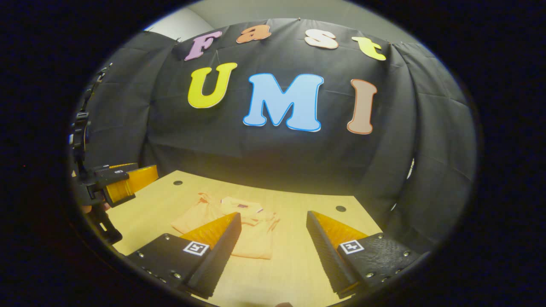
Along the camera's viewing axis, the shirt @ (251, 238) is 0.320 meters out.
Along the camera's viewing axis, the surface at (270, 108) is 0.561 meters out.
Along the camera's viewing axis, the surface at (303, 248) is 0.307 meters out.
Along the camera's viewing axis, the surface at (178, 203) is 0.425 meters out.
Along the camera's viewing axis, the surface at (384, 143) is 0.504 meters out.
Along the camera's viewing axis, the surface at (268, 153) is 0.617 meters out.
